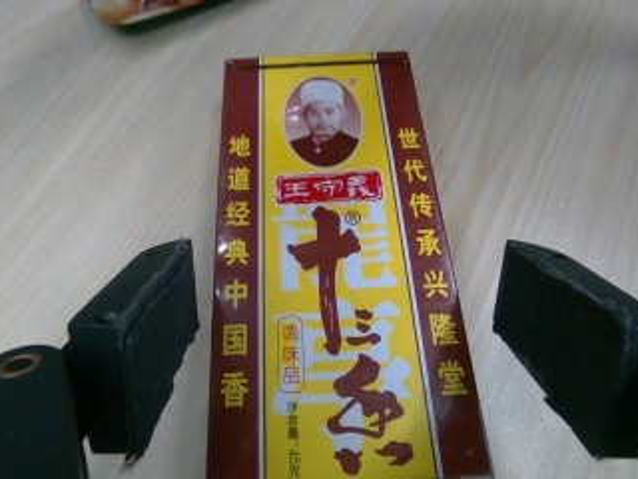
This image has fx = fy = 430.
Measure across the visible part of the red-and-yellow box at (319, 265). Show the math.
Real size ~ 5.7 cm
Edges: (216, 265), (451, 265)
Size in pixels = 451 - 216 = 235 px
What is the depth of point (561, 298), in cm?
7.6
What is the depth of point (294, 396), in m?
0.093
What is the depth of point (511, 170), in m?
0.145
